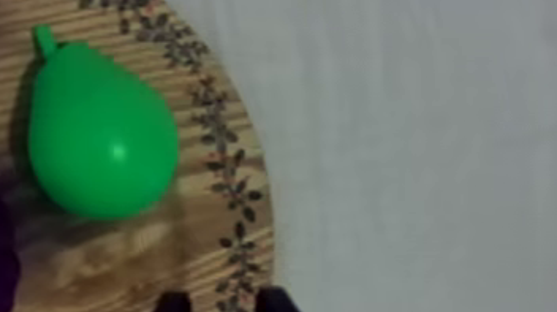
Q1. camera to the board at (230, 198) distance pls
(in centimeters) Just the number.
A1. 34.8

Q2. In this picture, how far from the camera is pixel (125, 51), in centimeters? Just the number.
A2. 31.6

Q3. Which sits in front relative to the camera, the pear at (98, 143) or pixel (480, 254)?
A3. pear at (98, 143)

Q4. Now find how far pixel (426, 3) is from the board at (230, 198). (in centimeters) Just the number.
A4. 21.9

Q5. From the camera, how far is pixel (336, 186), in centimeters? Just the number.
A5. 39.5

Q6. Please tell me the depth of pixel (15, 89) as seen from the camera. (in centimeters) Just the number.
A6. 29.0

